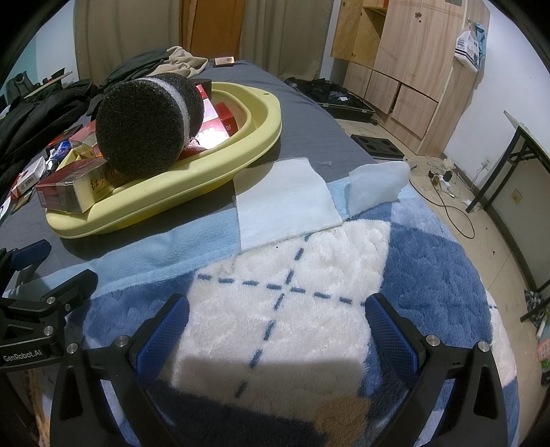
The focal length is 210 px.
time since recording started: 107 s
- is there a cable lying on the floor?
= yes, a dark one on the right
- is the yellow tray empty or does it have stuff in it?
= it has stuff in it, including a black roll-shaped item and some small boxes.
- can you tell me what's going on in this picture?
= a black two-fingered gripper is over a fuzzy blue and white blanket, with a filled yellow container behind it and a wooden cabinet in the room.
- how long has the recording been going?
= 107 seconds
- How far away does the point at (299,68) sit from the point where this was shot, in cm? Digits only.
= 125.9
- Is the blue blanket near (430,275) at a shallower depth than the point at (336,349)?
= no
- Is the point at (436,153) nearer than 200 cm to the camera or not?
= yes
